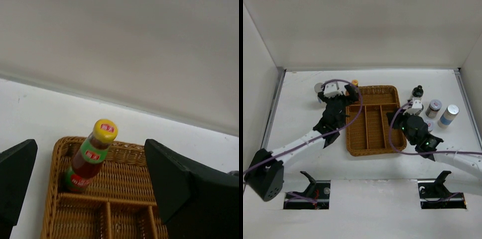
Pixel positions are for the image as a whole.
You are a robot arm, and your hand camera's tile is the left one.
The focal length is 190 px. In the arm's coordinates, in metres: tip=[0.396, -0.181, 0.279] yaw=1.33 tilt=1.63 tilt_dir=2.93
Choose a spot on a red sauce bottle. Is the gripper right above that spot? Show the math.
Red sauce bottle: at (88, 158)
Spot straight below the gripper: (49, 221)
Error right in the image ≈ 0.035 m
Error up in the image ≈ 0.068 m
Image right, in the arm's axes = (cos(yaw), sin(yaw)) = (cos(1.33), sin(1.33)) = (0.238, 0.971)
Image up, in the arm's axes = (-sin(yaw), cos(yaw)) = (-0.971, 0.238)
Move = error right * image right + error up * image up = 0.035 * (0.238, 0.971) + 0.068 * (-0.971, 0.238) = (-0.058, 0.050) m
Goal = tip + move = (0.396, -0.181) + (-0.058, 0.050) = (0.338, -0.131) m
Length of the move = sqrt((-0.058)^2 + 0.050^2) = 0.077 m
Lined up (within 0.02 m)? 0.077 >= 0.02, so no
